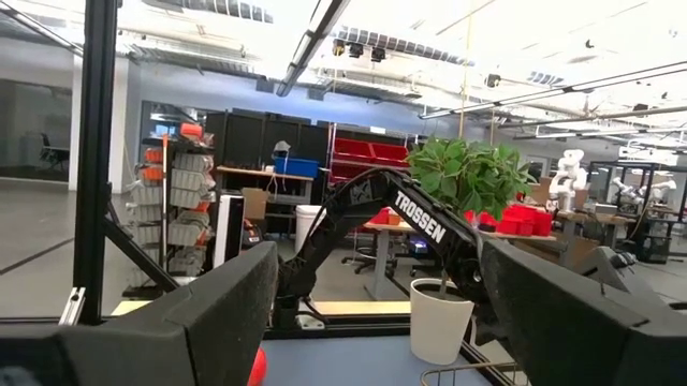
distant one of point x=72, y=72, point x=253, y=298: point x=72, y=72
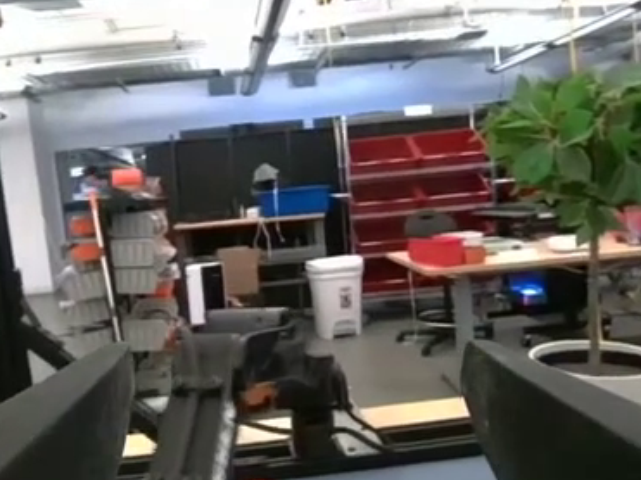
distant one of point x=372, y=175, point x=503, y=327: point x=372, y=175
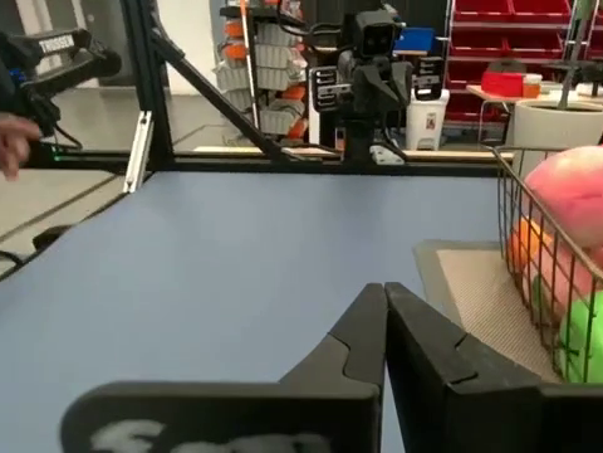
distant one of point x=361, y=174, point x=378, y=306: point x=361, y=174
